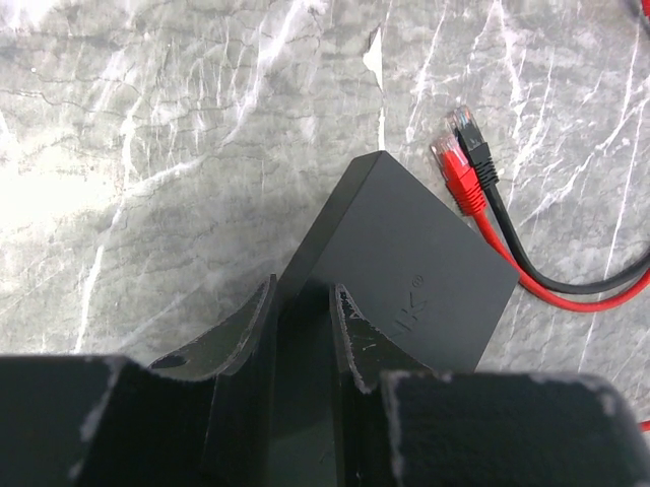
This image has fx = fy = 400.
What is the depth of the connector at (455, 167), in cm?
20.5
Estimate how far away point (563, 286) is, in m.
0.241
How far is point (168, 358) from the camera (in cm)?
7.9
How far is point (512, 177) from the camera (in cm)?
22.5
